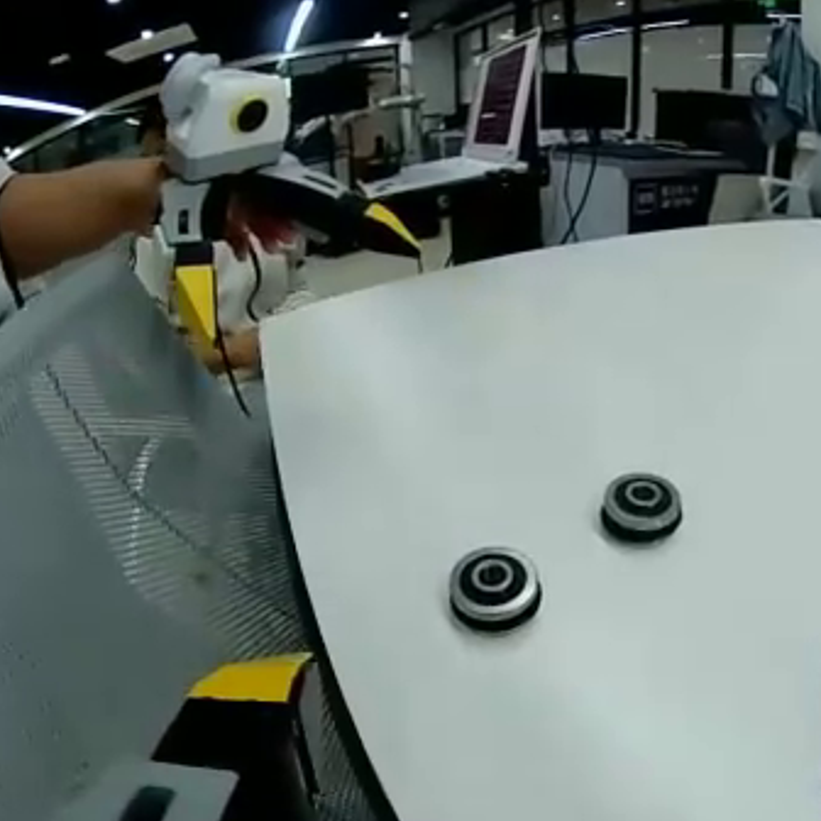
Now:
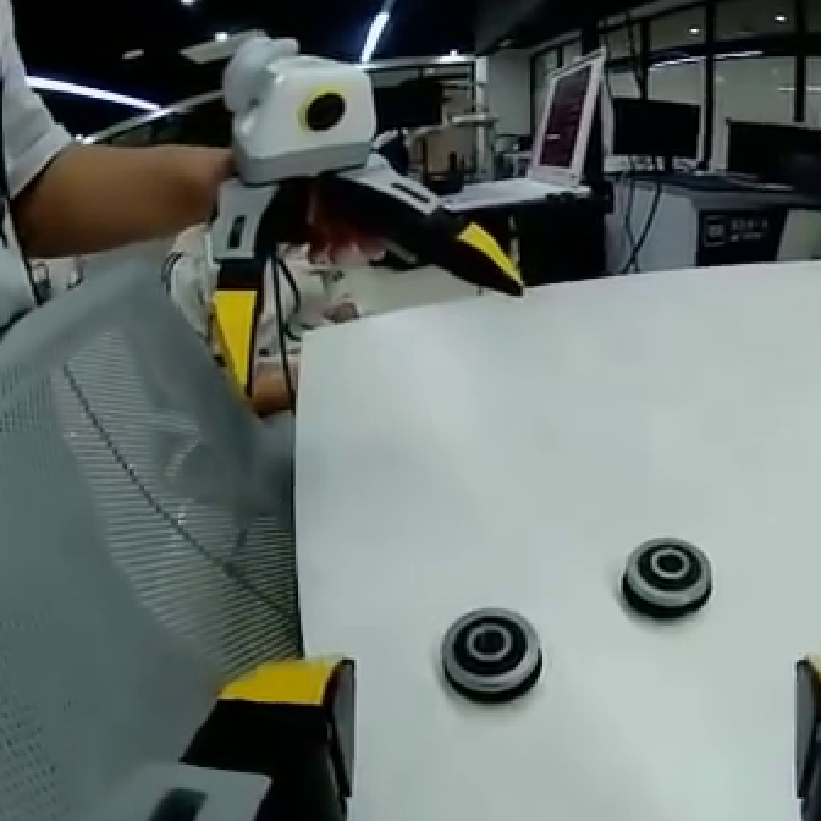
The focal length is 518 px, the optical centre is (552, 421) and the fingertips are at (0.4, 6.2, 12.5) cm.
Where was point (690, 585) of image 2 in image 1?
[662, 511]
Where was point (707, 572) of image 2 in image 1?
[677, 500]
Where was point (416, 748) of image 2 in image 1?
[432, 682]
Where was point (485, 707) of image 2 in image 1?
[493, 635]
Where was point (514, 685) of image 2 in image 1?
[518, 612]
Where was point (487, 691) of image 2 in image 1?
[494, 620]
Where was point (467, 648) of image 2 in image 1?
[473, 582]
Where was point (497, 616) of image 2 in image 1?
[496, 553]
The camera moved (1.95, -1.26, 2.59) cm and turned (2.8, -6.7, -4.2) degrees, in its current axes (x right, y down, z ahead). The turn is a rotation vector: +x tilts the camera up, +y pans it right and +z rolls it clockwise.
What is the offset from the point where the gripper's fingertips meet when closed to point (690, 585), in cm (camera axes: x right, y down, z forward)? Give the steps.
Match in image 1: (662, 511)
Lens distortion: too large to triangulate
Depth ~ 22.9 cm
Right of the camera ~ 6.5 cm
Down from the camera ~ 7.7 cm
Offset = (right, down, depth) - fingertips = (6.5, 7.7, 22.9) - (0.4, 6.2, 12.5) = (6.1, 1.5, 10.4) cm
Would closing now pinch that exact spot? no
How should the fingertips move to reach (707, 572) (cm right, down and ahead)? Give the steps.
Match in image 1: (677, 500)
Lens distortion: too large to triangulate
Depth ~ 23.5 cm
Right of the camera ~ 7.5 cm
Down from the camera ~ 7.3 cm
Offset = (right, down, depth) - fingertips = (7.5, 7.3, 23.5) - (0.4, 6.2, 12.5) = (7.1, 1.1, 11.0) cm
Would closing now pinch that exact spot? no
